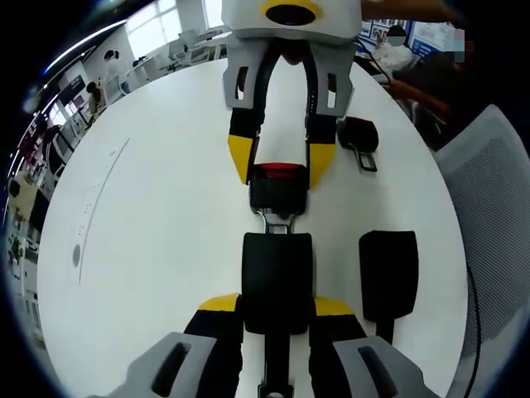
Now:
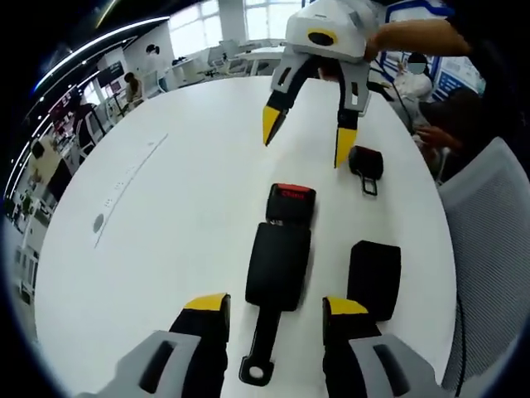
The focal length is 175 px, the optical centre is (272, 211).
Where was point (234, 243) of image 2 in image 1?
[219, 256]
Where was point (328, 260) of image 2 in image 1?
[334, 258]
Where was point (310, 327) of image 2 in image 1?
hidden
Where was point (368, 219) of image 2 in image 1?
[370, 200]
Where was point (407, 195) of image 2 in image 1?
[406, 166]
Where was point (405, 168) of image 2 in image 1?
[397, 136]
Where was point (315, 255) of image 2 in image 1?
[318, 255]
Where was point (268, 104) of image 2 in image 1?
moved
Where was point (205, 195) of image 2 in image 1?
[176, 202]
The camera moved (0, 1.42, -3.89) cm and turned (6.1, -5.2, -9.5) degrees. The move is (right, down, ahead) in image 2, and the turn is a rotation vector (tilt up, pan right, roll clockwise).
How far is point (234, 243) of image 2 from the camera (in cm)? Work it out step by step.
In image 1: (219, 256)
Lens distortion: small
With the camera's turn undone = (219, 256) rotated by (-6.1, 5.2, 9.5) degrees = (226, 267)
Disparity in y = 267 - 243 = 24 px
Pixels from centre = 267 - 211 = 56 px
Depth = (focal length * move down - pixels from centre * move ahead) / disparity = (175 * 1.42 - 56 * (-3.89)) / 24 = (248.5 - (-217.84)) / 24 = 466.34 / 24 = 19.4 cm
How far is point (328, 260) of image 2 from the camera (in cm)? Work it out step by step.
In image 1: (334, 258)
Lens distortion: small
With the camera's turn undone = (334, 258) rotated by (-6.1, 5.2, 9.5) degrees = (344, 293)
Disparity in y = 293 - 260 = 33 px
Pixels from centre = 293 - 211 = 82 px
Depth = (focal length * move down - pixels from centre * move ahead) / disparity = (175 * 1.42 - 82 * (-3.89)) / 33 = (248.5 - (-318.98)) / 33 = 567.48 / 33 = 17.2 cm
